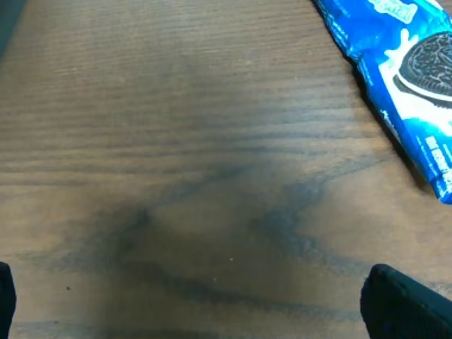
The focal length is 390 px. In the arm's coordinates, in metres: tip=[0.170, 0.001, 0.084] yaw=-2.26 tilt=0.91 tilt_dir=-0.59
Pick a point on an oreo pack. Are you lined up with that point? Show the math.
Oreo pack: at (394, 30)
Going straight down, the gripper lands at: (207, 307)
Gap right in the picture ≈ 0.101 m
Gap up in the picture ≈ 0.130 m
Picture right, in the arm's axes = (cos(yaw), sin(yaw)) = (cos(-2.26), sin(-2.26)) = (-0.636, -0.772)
Picture up, in the arm's axes = (-sin(yaw), cos(yaw)) = (0.772, -0.636)
Move = gap right × picture right + gap up × picture up = 0.101 × (-0.636, -0.772) + 0.130 × (0.772, -0.636) = (0.036, -0.161) m
Goal = tip + move = (0.170, 0.001) + (0.036, -0.161) = (0.206, -0.160) m
Distance to move = √(0.036² + (-0.161)²) = 0.165 m
Lined up (within 0.02 m)? 0.165 ≥ 0.02, so no
